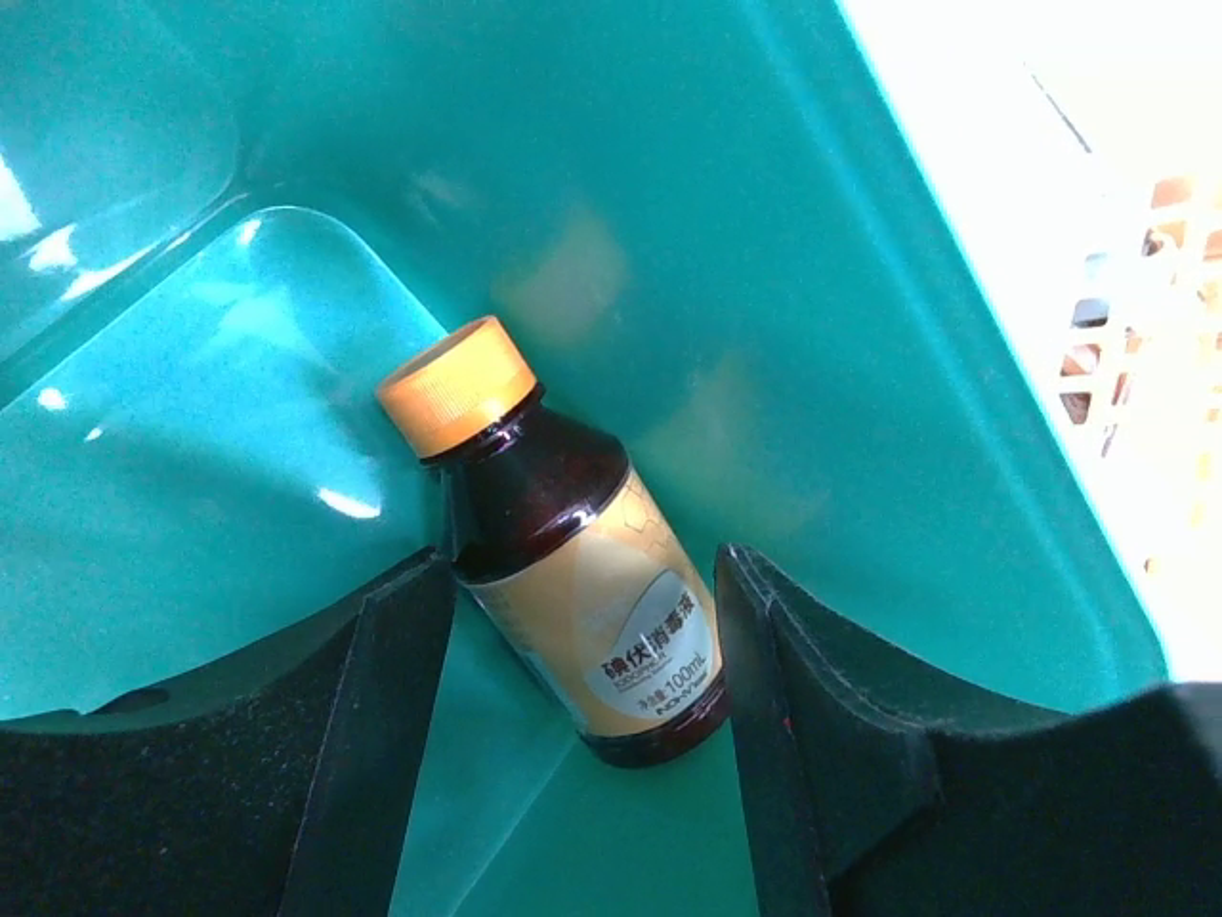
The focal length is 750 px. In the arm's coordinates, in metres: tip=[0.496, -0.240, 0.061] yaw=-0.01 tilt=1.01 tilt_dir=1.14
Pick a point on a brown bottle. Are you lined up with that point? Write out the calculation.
Brown bottle: at (554, 514)
Going straight down, the gripper lands at: (581, 561)
Gap right in the image ≈ -0.008 m
Gap up in the image ≈ 0.010 m
Image right, in the arm's axes = (cos(yaw), sin(yaw)) = (cos(-0.01), sin(-0.01)) = (1.000, -0.010)
Image up, in the arm's axes = (-sin(yaw), cos(yaw)) = (0.010, 1.000)
Move = gap right × image right + gap up × image up = -0.008 × (1.000, -0.010) + 0.010 × (0.010, 1.000) = (-0.008, 0.010) m
New position = tip + move = (0.496, -0.240) + (-0.008, 0.010) = (0.488, -0.230) m
Length of the move = √((-0.008)² + 0.010²) = 0.013 m
Lined up (within 0.02 m)? 0.013 < 0.02, so yes
